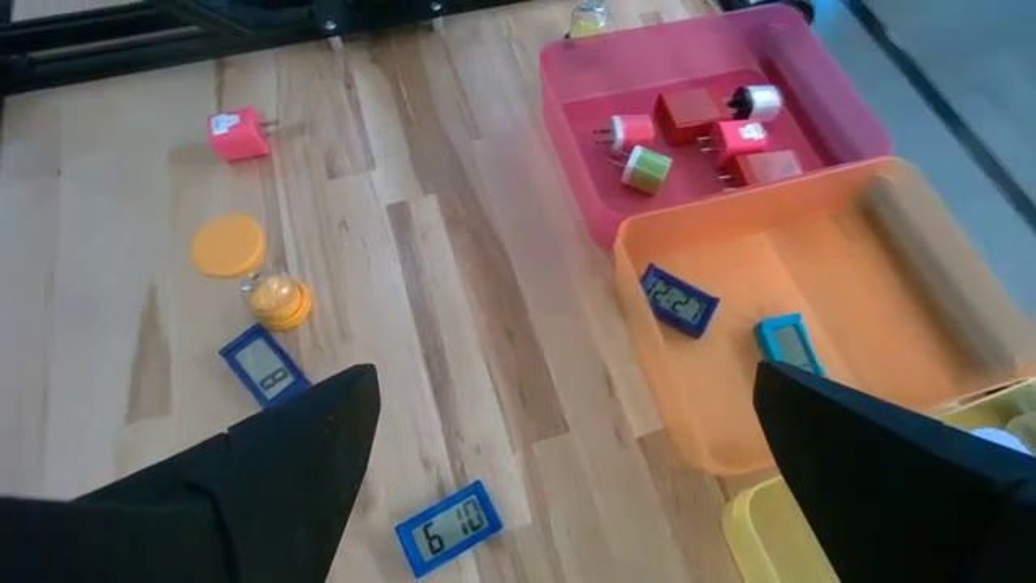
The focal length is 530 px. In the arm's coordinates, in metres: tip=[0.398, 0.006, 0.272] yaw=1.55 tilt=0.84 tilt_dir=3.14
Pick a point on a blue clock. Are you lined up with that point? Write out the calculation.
Blue clock: at (458, 523)
Going straight down, the gripper lands at: (550, 505)
Error right in the image ≈ -0.060 m
Error up in the image ≈ -0.013 m
Image right, in the arm's axes = (cos(yaw), sin(yaw)) = (cos(1.55), sin(1.55)) = (0.021, 1.000)
Image up, in the arm's axes = (-sin(yaw), cos(yaw)) = (-1.000, 0.021)
Move = error right × image right + error up × image up = -0.060 × (0.021, 1.000) + (-0.013) × (-1.000, 0.021) = (0.012, -0.060) m
Goal = tip + move = (0.398, 0.006) + (0.012, -0.060) = (0.410, -0.054) m
Length of the move = √(0.012² + (-0.060)²) = 0.061 m
Lined up (within 0.02 m)? 0.061 ≥ 0.02, so no
